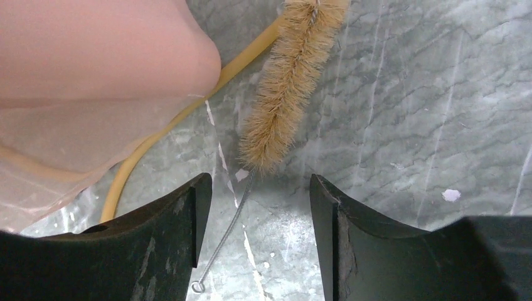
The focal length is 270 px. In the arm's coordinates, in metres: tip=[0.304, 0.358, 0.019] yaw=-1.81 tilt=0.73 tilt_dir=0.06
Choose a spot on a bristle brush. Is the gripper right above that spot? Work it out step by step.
Bristle brush: at (292, 82)
Where the gripper would land: (266, 177)
Gap right in the image: about 0.015 m
Gap up in the image: about 0.054 m
Image right, in the arm's axes = (cos(yaw), sin(yaw)) = (cos(-1.81), sin(-1.81)) = (-0.237, -0.972)
Image up, in the arm's axes = (-sin(yaw), cos(yaw)) = (0.972, -0.237)
Move = gap right * image right + gap up * image up = 0.015 * (-0.237, -0.972) + 0.054 * (0.972, -0.237) = (0.049, -0.027) m
New position = tip + move = (0.304, 0.358) + (0.049, -0.027) = (0.353, 0.331) m
Length of the move = sqrt(0.049^2 + (-0.027)^2) = 0.056 m
Lined up (within 0.02 m)? 0.056 >= 0.02, so no
